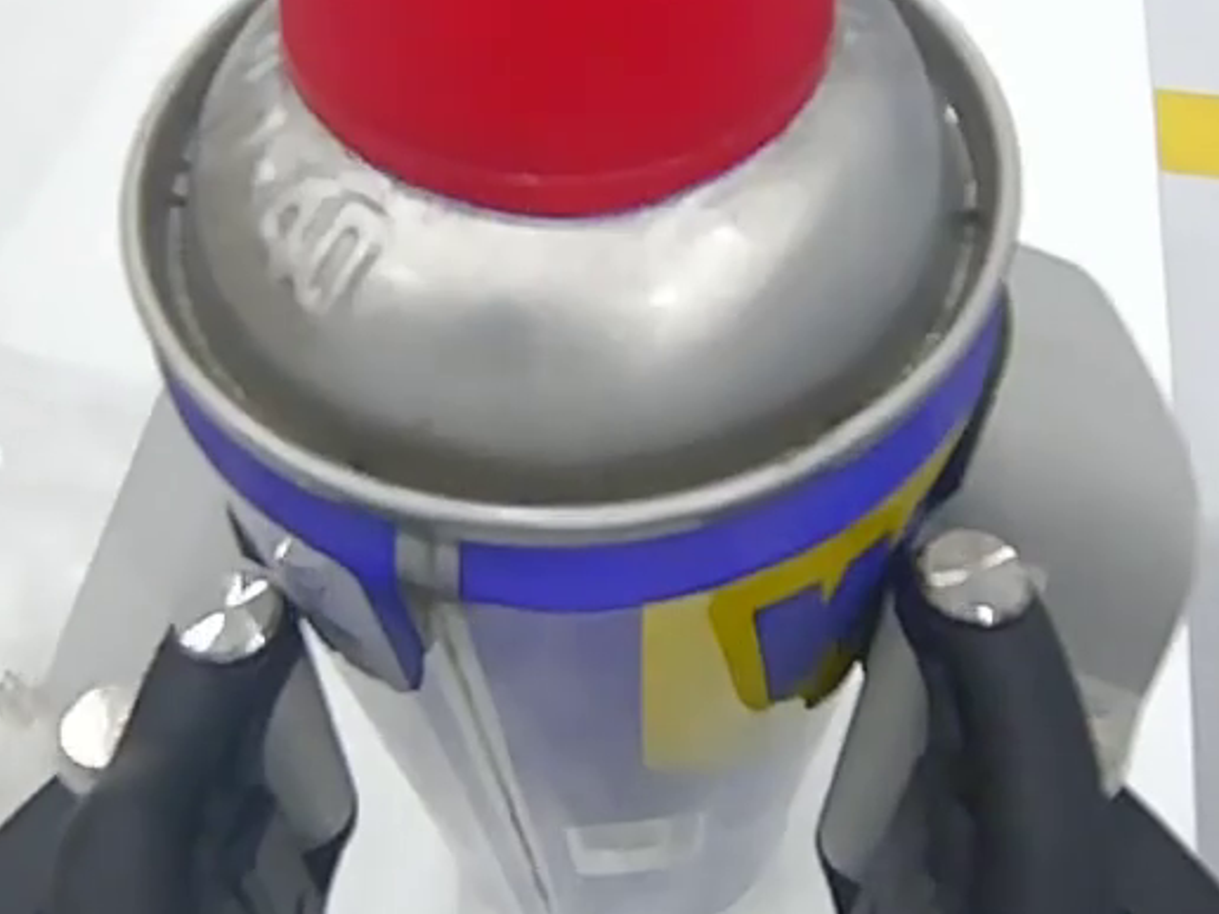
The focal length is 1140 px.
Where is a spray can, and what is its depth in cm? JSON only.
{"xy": [572, 244], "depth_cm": 6.8}
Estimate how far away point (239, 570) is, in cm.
9.4
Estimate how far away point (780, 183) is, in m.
0.070
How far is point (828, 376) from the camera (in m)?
0.072
